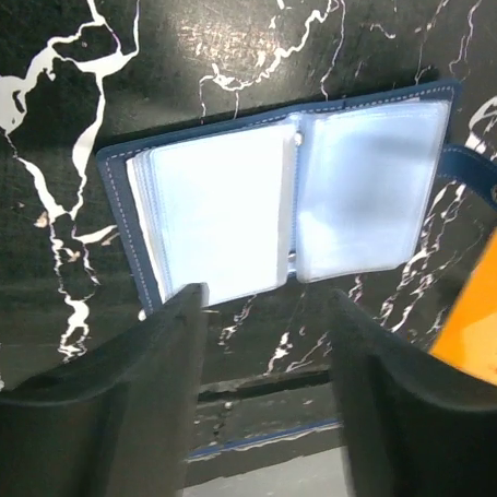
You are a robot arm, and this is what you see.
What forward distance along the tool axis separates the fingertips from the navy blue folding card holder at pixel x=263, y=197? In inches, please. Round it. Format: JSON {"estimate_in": 3}
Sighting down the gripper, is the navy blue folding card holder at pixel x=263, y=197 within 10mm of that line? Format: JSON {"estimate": false}
